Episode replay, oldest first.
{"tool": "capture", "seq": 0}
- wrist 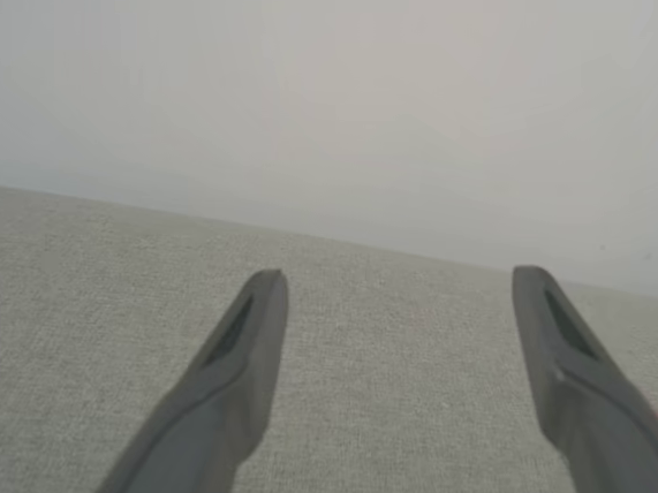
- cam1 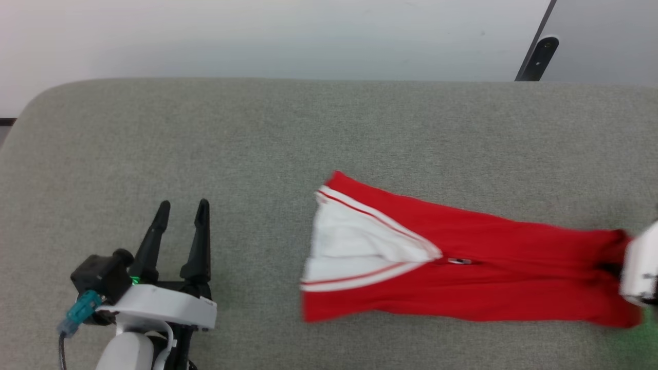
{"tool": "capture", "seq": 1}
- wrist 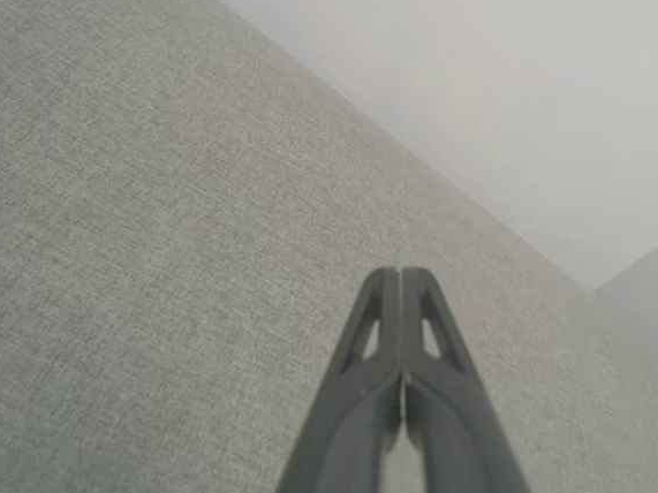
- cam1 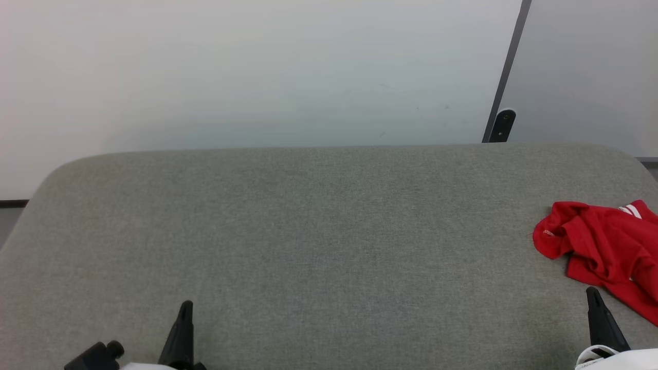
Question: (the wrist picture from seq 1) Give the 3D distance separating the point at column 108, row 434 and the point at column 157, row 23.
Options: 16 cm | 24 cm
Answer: 24 cm

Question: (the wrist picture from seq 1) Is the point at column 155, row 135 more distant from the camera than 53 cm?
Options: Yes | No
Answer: No

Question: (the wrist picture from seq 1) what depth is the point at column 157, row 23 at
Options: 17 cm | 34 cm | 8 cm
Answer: 34 cm

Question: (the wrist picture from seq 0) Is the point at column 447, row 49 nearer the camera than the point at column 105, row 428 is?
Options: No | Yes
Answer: No

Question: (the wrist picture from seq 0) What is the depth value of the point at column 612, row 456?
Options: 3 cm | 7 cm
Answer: 7 cm

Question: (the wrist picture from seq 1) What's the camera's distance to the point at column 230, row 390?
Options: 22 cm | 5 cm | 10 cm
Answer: 22 cm

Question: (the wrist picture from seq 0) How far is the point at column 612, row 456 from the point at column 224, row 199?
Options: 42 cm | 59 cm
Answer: 59 cm

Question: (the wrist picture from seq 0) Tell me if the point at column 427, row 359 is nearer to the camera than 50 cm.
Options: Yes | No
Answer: Yes

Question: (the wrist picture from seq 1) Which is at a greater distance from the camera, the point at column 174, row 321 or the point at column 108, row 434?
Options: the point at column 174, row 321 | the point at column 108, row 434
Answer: the point at column 174, row 321

